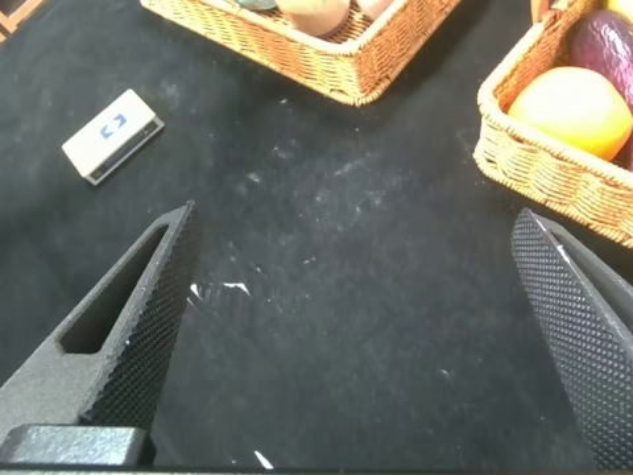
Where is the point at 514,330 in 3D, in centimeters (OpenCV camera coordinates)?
(13.2, 6.2, 28.0)

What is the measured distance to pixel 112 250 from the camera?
0.409m

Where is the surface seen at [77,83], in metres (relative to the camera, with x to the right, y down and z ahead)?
(-0.300, -0.193, 0.541)

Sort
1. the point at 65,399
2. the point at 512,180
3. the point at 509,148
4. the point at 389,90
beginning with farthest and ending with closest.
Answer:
the point at 389,90
the point at 512,180
the point at 509,148
the point at 65,399

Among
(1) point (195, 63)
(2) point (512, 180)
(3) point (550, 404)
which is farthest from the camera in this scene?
(1) point (195, 63)

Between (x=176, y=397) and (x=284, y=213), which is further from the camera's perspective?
(x=284, y=213)

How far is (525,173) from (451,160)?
0.064 m

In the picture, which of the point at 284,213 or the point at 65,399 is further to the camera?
the point at 284,213

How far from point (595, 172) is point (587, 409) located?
200 mm

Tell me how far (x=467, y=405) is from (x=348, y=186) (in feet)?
0.628

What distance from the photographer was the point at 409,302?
1.011 ft

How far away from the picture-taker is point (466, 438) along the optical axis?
0.261m

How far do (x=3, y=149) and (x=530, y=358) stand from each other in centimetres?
60.6

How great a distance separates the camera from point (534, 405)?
0.258 metres

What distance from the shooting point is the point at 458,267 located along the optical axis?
0.309 metres

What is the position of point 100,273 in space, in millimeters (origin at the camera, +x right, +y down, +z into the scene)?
(-201, 34, 401)

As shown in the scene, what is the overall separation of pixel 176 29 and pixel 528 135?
45.0 cm

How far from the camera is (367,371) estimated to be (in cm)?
29.6

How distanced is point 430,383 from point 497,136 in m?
0.175

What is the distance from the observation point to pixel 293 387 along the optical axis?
1.005ft

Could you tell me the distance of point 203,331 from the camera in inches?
13.60

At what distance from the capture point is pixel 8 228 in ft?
1.515

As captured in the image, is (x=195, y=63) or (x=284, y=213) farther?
(x=195, y=63)
